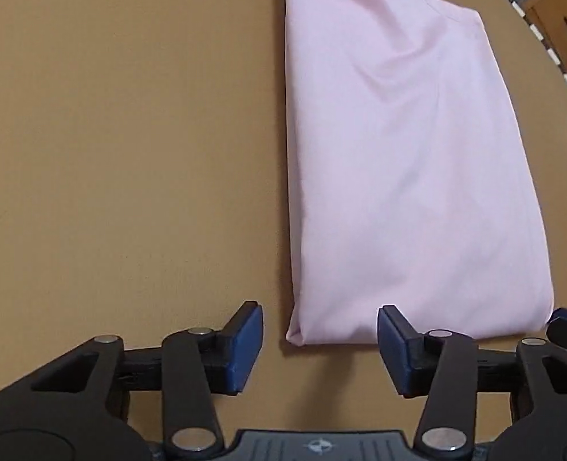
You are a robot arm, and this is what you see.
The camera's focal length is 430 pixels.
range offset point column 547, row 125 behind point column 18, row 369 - 0.284 metres.
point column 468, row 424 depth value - 0.063 metres.
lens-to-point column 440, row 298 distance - 0.202 metres.
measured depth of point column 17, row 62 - 0.165 metres.
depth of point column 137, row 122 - 0.186 metres.
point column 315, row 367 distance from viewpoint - 0.189 metres.
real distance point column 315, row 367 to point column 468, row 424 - 0.131 metres.
